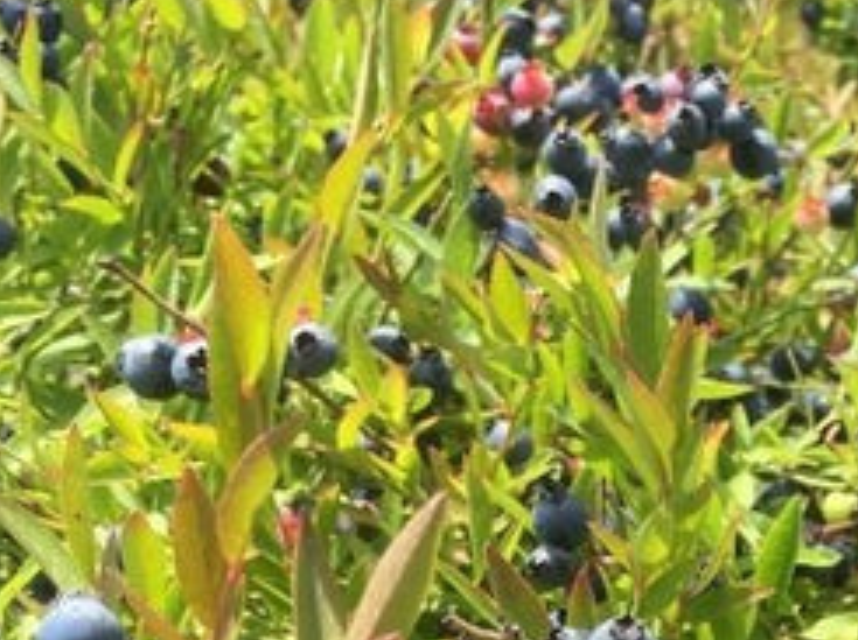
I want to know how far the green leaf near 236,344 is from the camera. It's 30.8 cm away.
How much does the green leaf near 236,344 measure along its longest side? My estimate is 2.5 cm.
